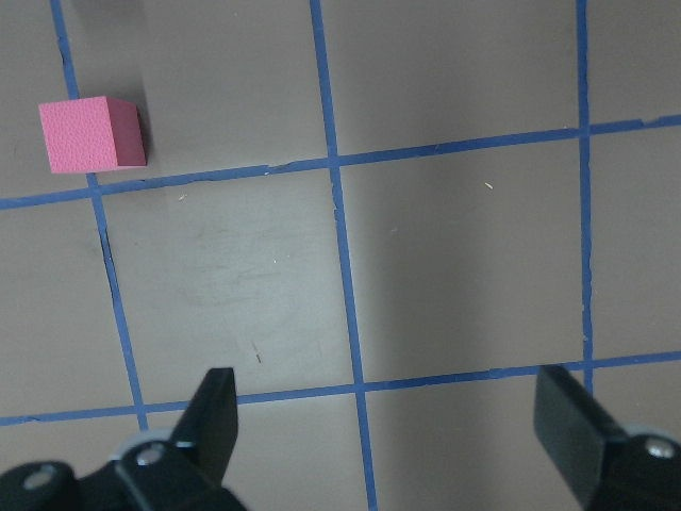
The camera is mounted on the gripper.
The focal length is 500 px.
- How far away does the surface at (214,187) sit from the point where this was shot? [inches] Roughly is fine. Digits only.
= 19
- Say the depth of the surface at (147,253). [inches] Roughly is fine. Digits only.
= 20
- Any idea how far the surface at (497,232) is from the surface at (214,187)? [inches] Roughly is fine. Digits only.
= 11
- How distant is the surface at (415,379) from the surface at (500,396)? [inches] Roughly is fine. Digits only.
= 4
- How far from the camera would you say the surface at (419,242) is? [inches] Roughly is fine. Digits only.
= 19
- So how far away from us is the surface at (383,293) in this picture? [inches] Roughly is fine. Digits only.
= 20
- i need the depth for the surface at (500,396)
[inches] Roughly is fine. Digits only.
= 20
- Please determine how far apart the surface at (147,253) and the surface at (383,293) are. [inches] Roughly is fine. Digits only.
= 9
